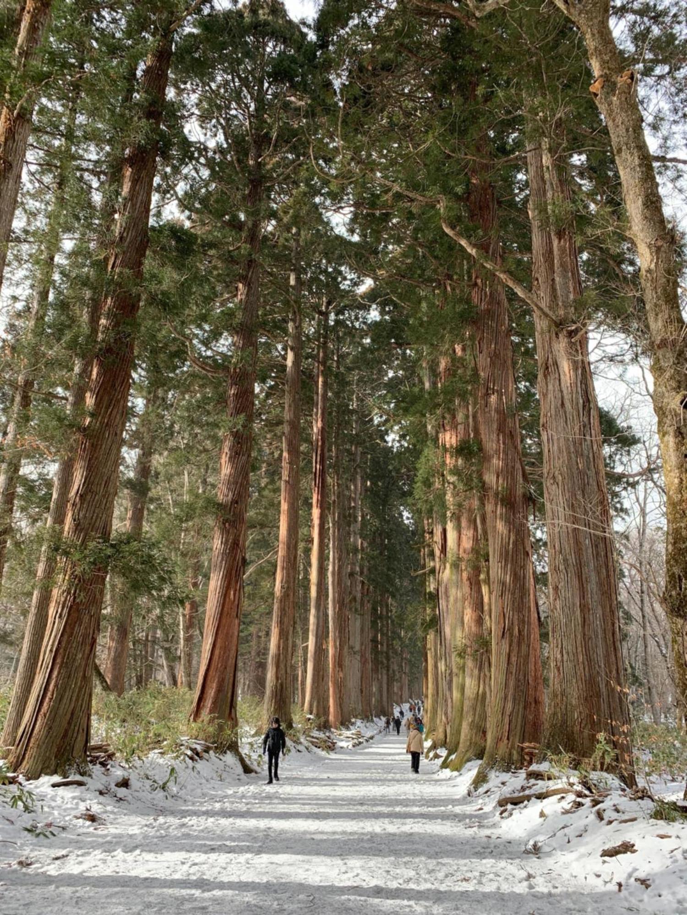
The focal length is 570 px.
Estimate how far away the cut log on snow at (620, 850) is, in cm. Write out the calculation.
Opposite edges: (600, 853), (635, 845)
Physical size ≈ 24.1 cm
Size in the image = √((635 - 600)² + (853 - 845)²) = 36 px
Distance = focal length · physical size / size in the image = 570 · 24.1 / 36 = 381.6 cm
